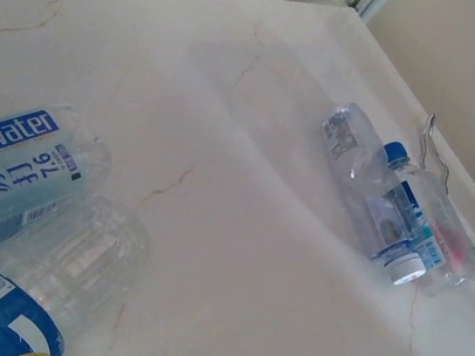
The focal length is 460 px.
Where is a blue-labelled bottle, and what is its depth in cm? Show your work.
Pixel: (372, 194)
Opposite edges: (337, 108), (408, 281)
Size in the image = sqrt((408 - 337)**2 + (281 - 108)**2) = 187 px
Physical size ~ 18.5 cm
Distance = focal length * physical size / size in the image = 460 * 18.5 / 187 = 45.5 cm
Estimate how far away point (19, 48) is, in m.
0.349
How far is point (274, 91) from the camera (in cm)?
49.0
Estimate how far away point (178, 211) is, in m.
0.352
